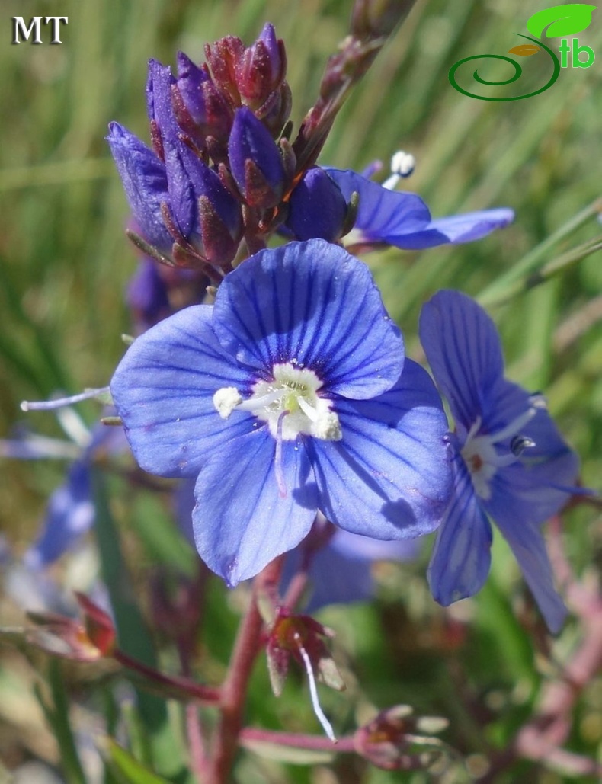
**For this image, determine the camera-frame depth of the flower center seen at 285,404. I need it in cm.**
The depth is 5.0 cm.

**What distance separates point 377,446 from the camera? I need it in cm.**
Maybe 4.9 cm.

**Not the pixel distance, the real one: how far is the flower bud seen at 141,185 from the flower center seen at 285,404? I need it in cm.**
Looks like 1.0 cm.

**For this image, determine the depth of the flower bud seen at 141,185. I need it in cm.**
About 4.8 cm.

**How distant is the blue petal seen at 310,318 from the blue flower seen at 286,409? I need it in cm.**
approx 0.4 cm

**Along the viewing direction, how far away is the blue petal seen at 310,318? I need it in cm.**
Depth: 4.8 cm.

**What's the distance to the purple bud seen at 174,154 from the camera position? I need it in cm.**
About 4.7 cm.

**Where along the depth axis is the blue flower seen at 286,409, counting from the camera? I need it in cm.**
The camera is 5.0 cm from the blue flower seen at 286,409.

